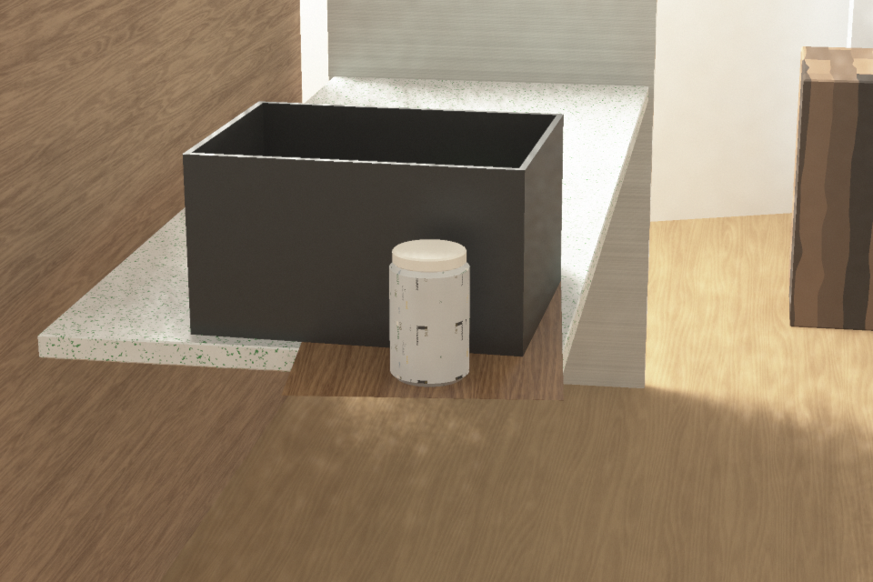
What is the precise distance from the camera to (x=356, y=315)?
220.2 centimetres

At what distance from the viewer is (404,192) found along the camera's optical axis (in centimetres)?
214.5

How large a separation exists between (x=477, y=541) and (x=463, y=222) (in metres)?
1.129

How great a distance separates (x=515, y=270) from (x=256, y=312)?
1.032ft

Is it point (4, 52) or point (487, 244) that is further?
point (4, 52)

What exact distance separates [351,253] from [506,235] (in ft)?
0.599

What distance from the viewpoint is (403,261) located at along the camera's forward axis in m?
2.047

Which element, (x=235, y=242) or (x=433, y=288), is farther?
(x=235, y=242)

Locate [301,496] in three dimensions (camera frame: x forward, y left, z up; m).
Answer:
(3.333, 0.237, -0.362)

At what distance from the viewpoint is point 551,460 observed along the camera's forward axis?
3.487 metres

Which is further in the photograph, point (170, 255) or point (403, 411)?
point (403, 411)

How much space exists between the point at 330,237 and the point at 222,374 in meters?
1.185

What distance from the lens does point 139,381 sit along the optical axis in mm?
2866

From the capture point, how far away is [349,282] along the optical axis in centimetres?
219.2

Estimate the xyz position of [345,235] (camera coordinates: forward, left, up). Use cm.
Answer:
(217.6, 10.5, 6.3)

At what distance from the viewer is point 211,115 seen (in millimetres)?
3176

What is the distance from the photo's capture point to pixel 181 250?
2.593 meters
